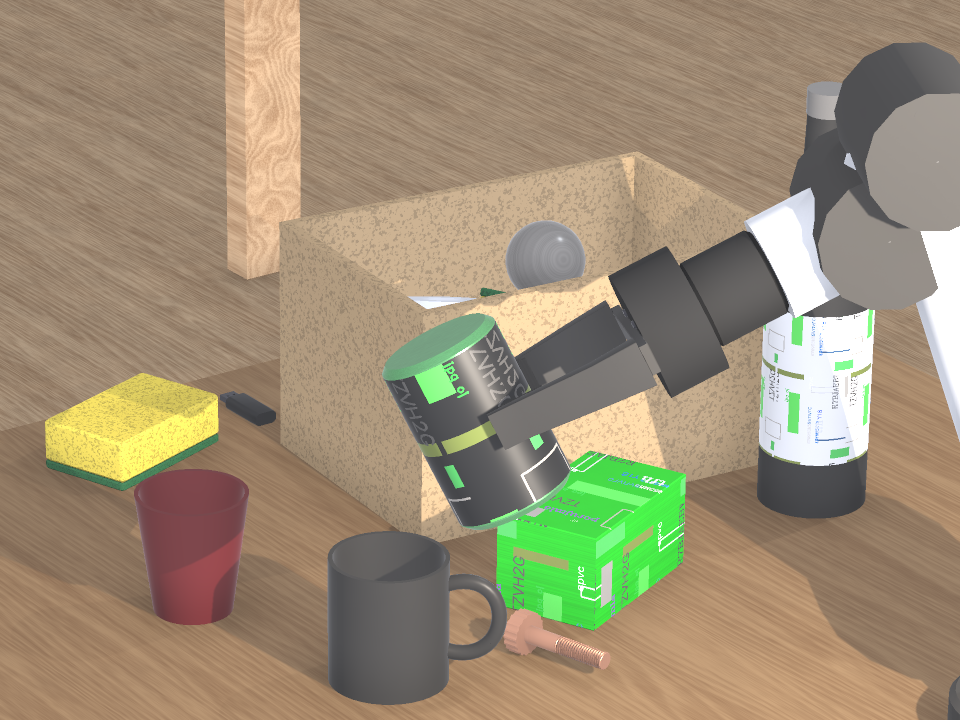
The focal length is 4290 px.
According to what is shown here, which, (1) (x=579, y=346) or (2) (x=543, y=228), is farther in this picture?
(2) (x=543, y=228)

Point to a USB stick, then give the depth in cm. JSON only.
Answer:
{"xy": [248, 408], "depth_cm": 311.0}

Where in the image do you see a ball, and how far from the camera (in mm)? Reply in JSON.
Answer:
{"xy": [544, 255], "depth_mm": 3006}

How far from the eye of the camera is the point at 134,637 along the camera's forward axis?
2.79 meters

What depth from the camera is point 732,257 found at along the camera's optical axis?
2.51 meters

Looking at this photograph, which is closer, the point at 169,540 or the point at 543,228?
the point at 169,540

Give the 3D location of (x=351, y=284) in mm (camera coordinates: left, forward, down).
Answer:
(88, 2934, -52)

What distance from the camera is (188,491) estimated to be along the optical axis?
2.83m

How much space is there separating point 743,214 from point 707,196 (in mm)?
44

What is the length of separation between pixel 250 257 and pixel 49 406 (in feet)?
1.46

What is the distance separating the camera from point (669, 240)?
3.13 meters

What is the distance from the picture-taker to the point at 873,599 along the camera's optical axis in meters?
2.85

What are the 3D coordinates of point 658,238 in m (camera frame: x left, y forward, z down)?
(-0.131, 3.138, -0.089)

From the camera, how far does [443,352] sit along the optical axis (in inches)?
97.98

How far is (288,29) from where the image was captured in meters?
5.12

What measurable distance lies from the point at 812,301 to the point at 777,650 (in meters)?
0.34

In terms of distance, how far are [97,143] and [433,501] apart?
2818 mm

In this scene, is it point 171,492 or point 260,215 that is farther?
point 260,215

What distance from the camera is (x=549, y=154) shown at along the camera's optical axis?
222.15 inches
